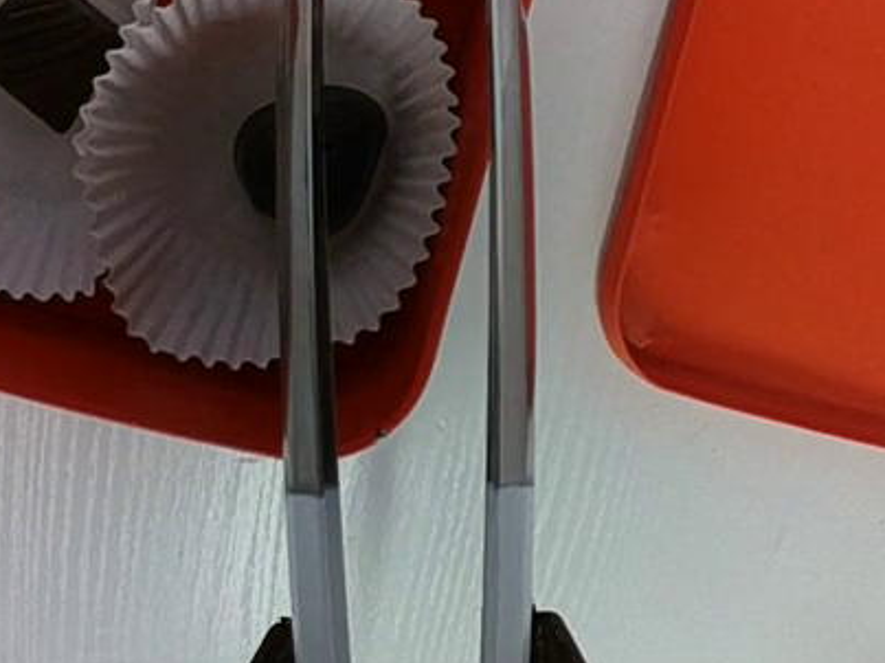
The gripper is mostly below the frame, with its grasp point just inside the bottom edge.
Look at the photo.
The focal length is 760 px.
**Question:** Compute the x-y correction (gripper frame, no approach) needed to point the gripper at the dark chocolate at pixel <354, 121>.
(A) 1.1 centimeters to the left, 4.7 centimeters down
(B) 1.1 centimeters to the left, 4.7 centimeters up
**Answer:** (B) 1.1 centimeters to the left, 4.7 centimeters up

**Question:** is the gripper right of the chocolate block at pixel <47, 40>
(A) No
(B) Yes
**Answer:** (B) Yes

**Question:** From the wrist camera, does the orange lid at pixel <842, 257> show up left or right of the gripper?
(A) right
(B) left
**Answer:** (A) right

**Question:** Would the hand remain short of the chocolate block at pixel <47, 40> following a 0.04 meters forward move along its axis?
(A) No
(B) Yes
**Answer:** (B) Yes

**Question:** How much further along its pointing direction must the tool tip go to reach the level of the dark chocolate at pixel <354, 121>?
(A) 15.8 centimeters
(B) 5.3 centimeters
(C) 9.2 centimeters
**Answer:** (C) 9.2 centimeters

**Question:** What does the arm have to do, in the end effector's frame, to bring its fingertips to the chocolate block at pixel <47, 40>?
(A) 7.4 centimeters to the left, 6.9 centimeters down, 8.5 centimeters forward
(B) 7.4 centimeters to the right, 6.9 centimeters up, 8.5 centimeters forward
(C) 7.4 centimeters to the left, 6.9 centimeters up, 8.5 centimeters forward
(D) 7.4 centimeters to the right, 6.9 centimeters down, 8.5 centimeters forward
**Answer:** (C) 7.4 centimeters to the left, 6.9 centimeters up, 8.5 centimeters forward

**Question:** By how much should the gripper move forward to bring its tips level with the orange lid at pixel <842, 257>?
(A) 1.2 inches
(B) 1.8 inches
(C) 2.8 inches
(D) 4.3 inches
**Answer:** (D) 4.3 inches

